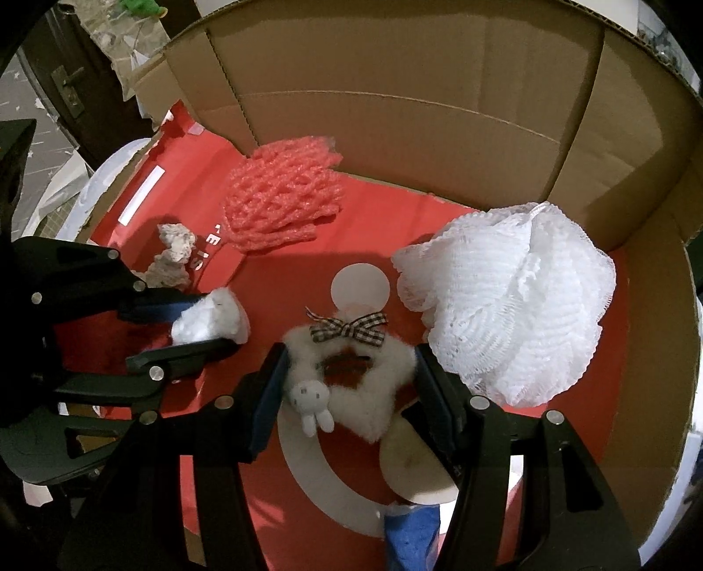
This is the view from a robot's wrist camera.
How far apart are pixel [409, 496] and pixel [244, 156] in real space, point to point?
(1) 141 mm
(2) 272 mm

2

Please tell me the depth of pixel [159, 283] as seen from the camera.
(1) 147 mm
(2) 913 mm
(3) 270 mm
(4) 497 mm

1

Compute the depth of pixel [480, 333] in camera coordinates.
(1) 162 mm
(2) 80 mm
(3) 40 mm

2

What's the distance to pixel [244, 156] from the camera position?
(1) 216 mm
(2) 114 mm

1

Checking: how far is pixel [376, 68] from pixel [222, 342]?
(1) 158 mm
(2) 21 mm
(3) 41 mm
(4) 80 mm

1

